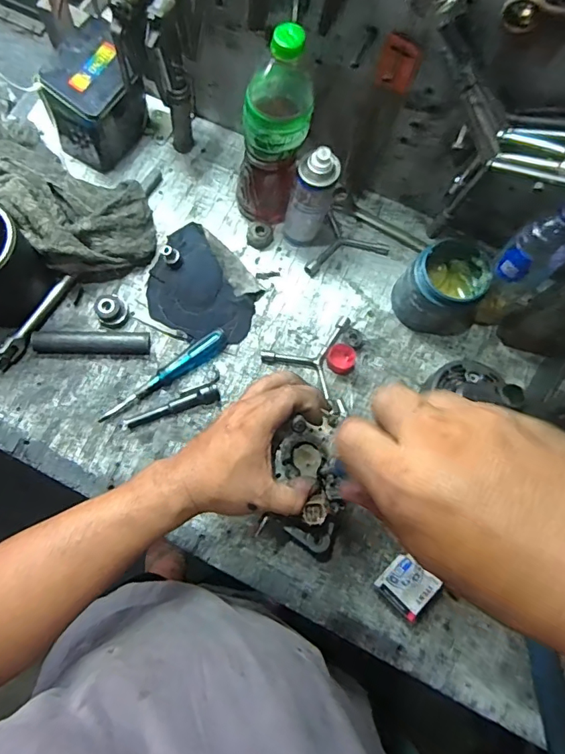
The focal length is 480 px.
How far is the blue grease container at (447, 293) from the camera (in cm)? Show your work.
Edges: (393, 287), (489, 287)
True size across the view ≈ 12.8 cm
Apparent size = 489 − 393 = 96 px
Depth = focal length × true size / apparent size = 480 × 12.8 / 96 = 64.0 cm
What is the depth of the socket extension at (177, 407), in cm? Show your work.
Edges: (123, 421), (220, 391)
True size across the view ≈ 13.4 cm
Apparent size = √((220 − 123)² + (421 − 391)²) = 102 px
Depth = focal length × true size / apparent size = 480 × 13.4 / 102 = 63.1 cm
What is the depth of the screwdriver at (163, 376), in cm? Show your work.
Edges: (98, 419), (226, 336)
True size across the view ≈ 20.3 cm
Apparent size = √((226 − 98)² + (419 − 336)²) = 153 px
Depth = focal length × true size / apparent size = 480 × 20.3 / 153 = 63.7 cm
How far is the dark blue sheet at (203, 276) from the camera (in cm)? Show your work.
Edges: (150, 269), (251, 321)
True size across the view ≈ 16.2 cm
Apparent size = √((251 − 150)² + (321 − 269)²) = 114 px
Depth = focal length × true size / apparent size = 480 × 16.2 / 114 = 68.2 cm
